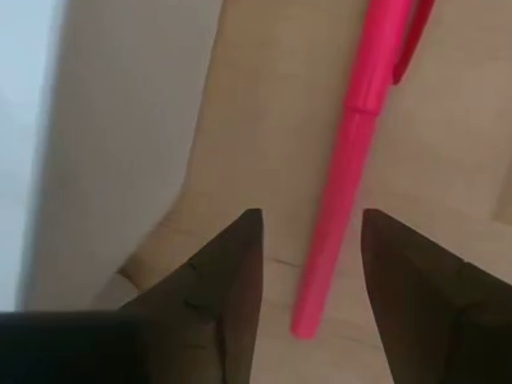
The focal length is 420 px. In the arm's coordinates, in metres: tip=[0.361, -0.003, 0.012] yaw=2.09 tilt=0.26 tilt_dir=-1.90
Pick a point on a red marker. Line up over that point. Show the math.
Red marker: pixel (364, 135)
Spot straight below the gripper: (323, 205)
Error right in the image ≈ 0.012 m
Error up in the image ≈ 0.022 m
Image right, in the arm's axes = (cos(yaw), sin(yaw)) = (cos(2.09), sin(2.09)) = (-0.496, 0.868)
Image up, in the arm's axes = (-sin(yaw), cos(yaw)) = (-0.868, -0.496)
Move = error right * image right + error up * image up = 0.012 * (-0.496, 0.868) + 0.022 * (-0.868, -0.496) = (-0.025, 0.000) m
Goal = tip + move = (0.361, -0.003) + (-0.025, 0.000) = (0.336, -0.003) m
Distance to move = sqrt((-0.025)^2 + 0.000^2) = 0.025 m
Lined up to begin with (within 0.02 m)? 0.025 >= 0.02, so no
